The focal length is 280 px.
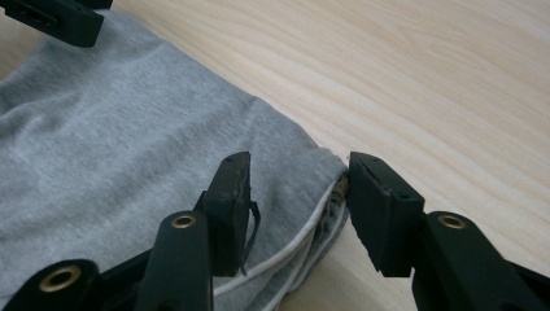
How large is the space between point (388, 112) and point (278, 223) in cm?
10.9

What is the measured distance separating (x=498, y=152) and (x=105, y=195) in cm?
19.7

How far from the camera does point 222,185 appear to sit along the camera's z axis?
0.073 meters

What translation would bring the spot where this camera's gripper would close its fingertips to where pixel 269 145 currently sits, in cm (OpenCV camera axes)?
(-1.1, -1.1, 1.2)

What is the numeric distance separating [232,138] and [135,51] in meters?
0.102

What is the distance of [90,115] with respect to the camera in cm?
15.2

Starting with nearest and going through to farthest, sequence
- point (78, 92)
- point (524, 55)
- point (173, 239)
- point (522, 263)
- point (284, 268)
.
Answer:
1. point (173, 239)
2. point (284, 268)
3. point (522, 263)
4. point (78, 92)
5. point (524, 55)

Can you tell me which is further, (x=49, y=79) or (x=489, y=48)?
(x=489, y=48)

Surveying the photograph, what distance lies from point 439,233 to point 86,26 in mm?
198

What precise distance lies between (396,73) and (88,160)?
0.183 m

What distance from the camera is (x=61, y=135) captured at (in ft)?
0.460

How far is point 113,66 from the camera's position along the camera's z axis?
175mm

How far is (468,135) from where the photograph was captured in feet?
0.528

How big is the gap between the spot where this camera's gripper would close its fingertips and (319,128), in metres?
0.063

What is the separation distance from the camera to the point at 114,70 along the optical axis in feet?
0.567

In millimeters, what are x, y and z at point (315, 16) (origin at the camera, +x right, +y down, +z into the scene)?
(31, -105, 212)

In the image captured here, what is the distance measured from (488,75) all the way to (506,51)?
0.090ft

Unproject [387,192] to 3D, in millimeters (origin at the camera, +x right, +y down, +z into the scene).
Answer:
(29, 9, 72)

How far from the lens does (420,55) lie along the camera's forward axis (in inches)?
7.47

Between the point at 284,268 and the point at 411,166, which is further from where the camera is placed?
the point at 411,166

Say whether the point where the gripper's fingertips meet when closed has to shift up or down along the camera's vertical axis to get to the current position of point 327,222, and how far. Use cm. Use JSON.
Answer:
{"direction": "down", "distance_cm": 2.0}

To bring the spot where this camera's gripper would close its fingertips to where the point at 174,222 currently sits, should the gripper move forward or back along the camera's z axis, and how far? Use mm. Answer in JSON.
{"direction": "back", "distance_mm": 47}

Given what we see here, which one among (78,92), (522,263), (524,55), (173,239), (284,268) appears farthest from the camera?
(524,55)

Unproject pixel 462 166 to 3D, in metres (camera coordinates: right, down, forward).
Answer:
(0.102, 0.006, 0.153)

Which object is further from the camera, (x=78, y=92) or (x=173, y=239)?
(x=78, y=92)

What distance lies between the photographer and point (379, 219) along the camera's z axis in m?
0.075

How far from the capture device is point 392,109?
6.76 inches
